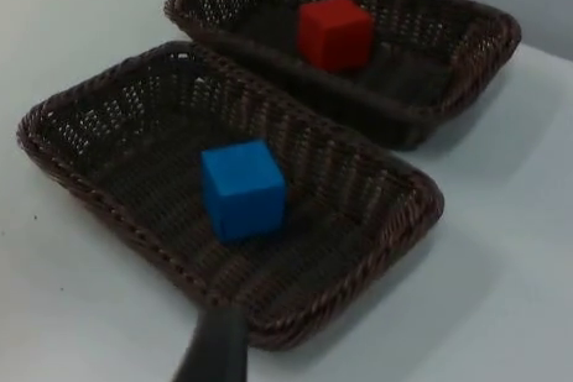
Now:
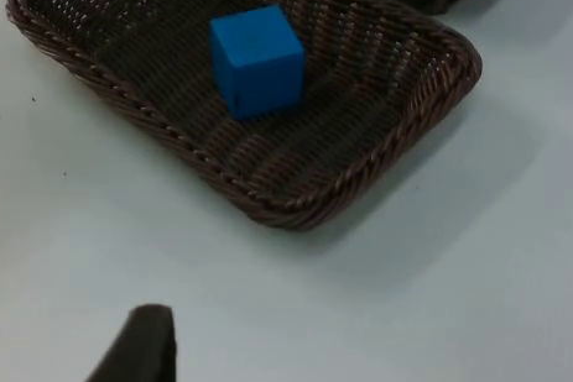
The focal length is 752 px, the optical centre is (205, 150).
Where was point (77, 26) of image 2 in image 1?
[79, 151]
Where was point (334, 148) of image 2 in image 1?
[312, 273]
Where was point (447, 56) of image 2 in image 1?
[414, 192]
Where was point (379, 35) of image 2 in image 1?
[353, 170]
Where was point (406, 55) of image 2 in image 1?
[377, 189]
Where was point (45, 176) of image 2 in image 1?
[42, 291]
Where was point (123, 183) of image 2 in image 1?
[115, 300]
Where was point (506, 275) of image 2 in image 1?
out of view
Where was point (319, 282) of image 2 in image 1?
out of view
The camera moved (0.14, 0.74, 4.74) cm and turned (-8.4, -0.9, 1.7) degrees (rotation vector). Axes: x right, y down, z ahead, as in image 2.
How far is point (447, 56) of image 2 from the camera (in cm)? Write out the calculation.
In image 1: (414, 192)
Lens distortion: small
Without the rotation = (414, 192) rotated by (8.4, 0.9, -1.7) degrees = (427, 75)
Disparity in x = 427 - 447 = -20 px
Pixels from centre = 427 - 205 = 222 px
Depth = (focal length × move right - pixels from centre × move ahead) / disparity = (752 × 0.14 - 222 × 4.74) / (-20) = (105.28 - 1052.28) / (-20) = -947 / (-20) = 47.4 cm
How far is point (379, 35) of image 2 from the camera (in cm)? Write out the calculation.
In image 1: (353, 170)
Lens distortion: small
Without the rotation = (353, 170) rotated by (8.4, 0.9, -1.7) degrees = (365, 55)
Disparity in y = 55 - 35 = 20 px
Pixels from centre = 55 - 150 = -95 px
Depth = (focal length × move down - pixels from centre × move ahead) / disparity = (752 × 0.74 - (-95) × 4.74) / 20 = (556.48 - (-450.3)) / 20 = 1006.78 / 20 = 50.3 cm
